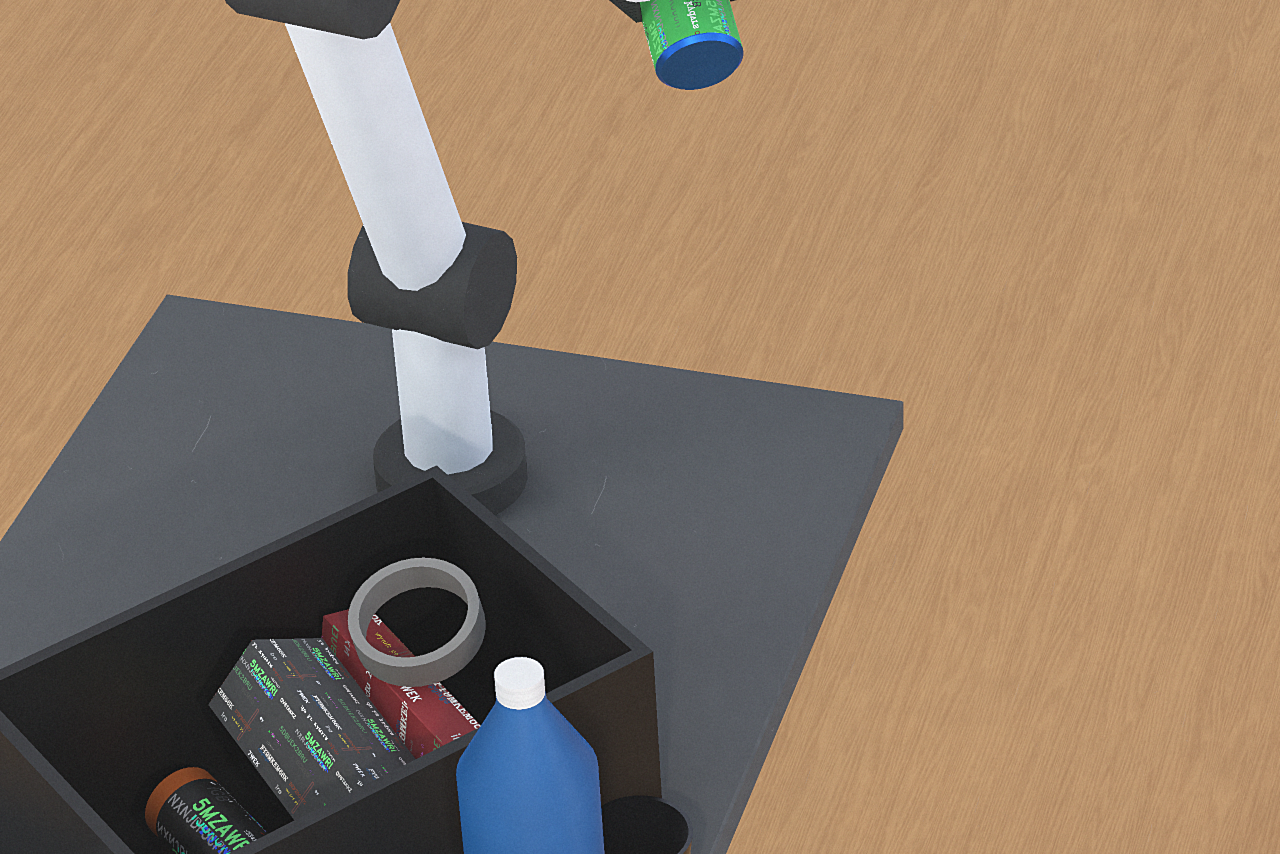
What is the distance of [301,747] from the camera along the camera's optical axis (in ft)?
8.964

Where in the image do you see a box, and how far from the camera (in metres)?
(305, 723), 2.731 metres

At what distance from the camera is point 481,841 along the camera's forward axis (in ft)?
8.269

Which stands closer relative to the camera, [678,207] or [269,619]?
[269,619]

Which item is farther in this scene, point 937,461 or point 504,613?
point 937,461

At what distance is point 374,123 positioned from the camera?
9.271 feet

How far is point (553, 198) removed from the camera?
5.018 metres

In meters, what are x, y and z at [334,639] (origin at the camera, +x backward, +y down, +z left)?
(-2.834, 0.147, 0.212)

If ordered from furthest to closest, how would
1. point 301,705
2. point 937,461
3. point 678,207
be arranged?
1. point 678,207
2. point 937,461
3. point 301,705

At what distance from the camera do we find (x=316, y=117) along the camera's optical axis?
17.024ft

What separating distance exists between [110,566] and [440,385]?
0.942ft

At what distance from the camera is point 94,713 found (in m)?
2.783

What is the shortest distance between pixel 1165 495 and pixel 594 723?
189.3cm

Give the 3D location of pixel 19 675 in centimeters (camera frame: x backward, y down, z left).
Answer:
(-272.5, 16.6, 41.4)

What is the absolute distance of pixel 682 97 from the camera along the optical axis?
518.6cm

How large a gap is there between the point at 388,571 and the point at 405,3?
2.678 m

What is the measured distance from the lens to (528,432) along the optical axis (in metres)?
3.187

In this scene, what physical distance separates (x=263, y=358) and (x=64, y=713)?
579 mm
